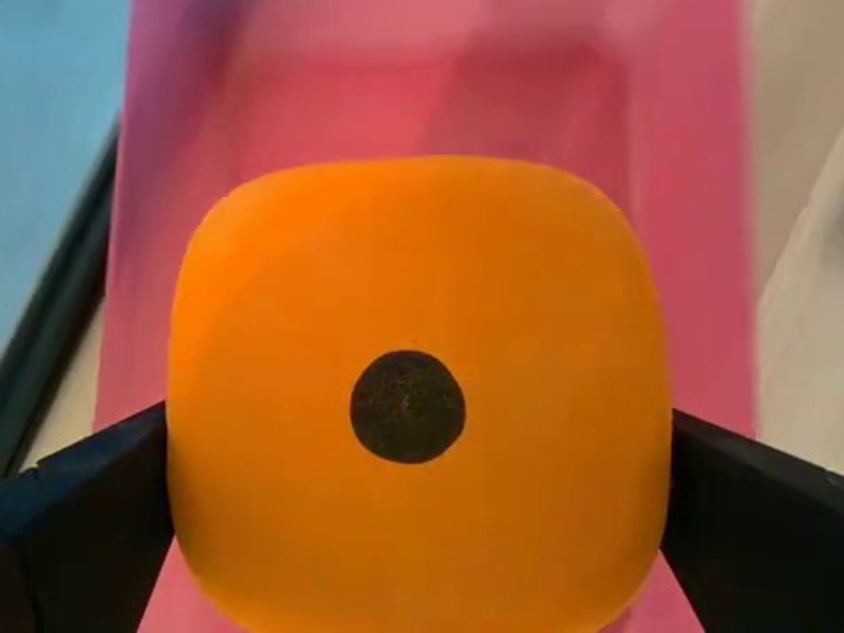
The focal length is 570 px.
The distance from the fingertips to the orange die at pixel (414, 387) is 0.025 metres.
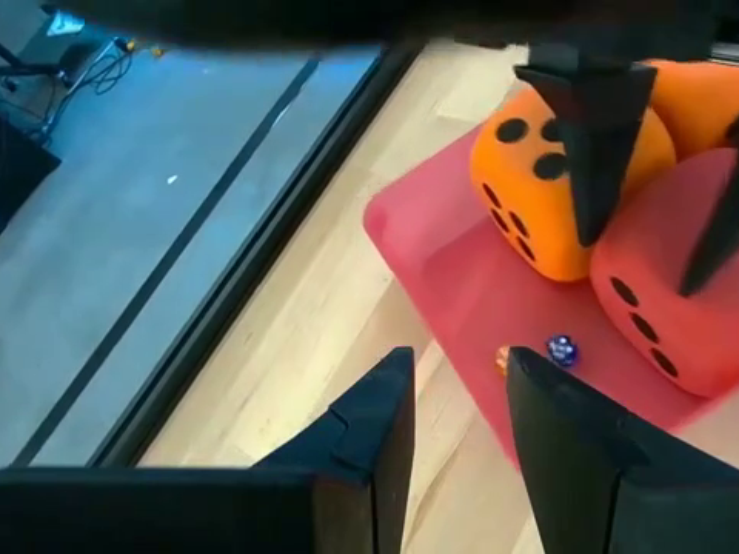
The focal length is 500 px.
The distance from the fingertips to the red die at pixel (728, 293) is 0.145 metres.
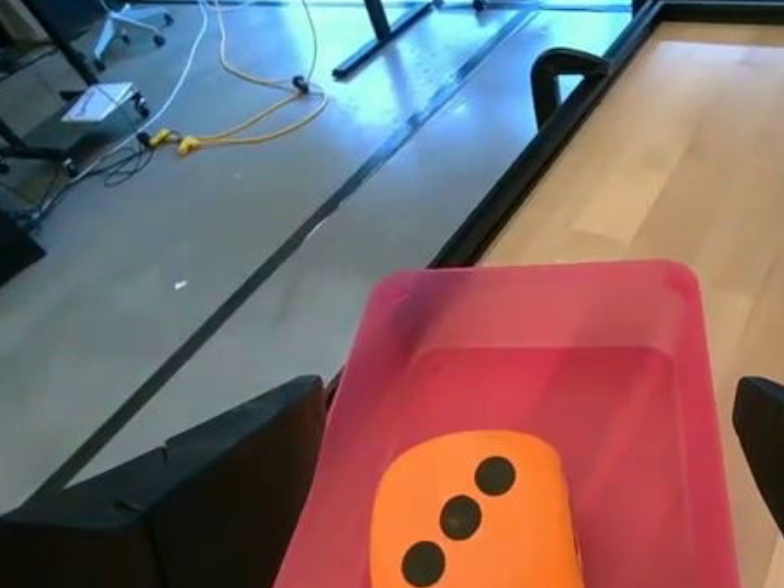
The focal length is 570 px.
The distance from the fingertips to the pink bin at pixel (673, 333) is 0.265 metres.
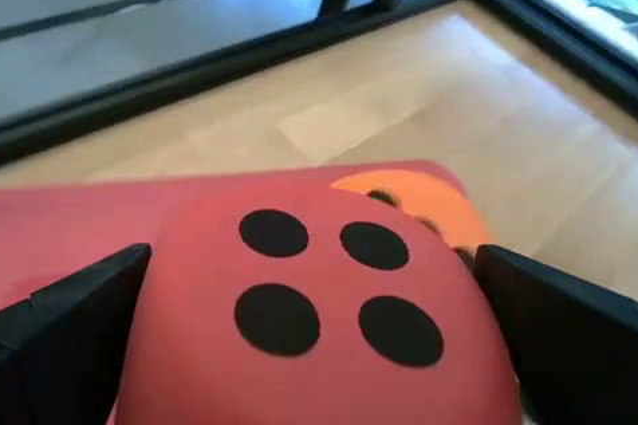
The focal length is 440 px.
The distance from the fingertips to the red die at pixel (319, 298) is 0.032 metres.
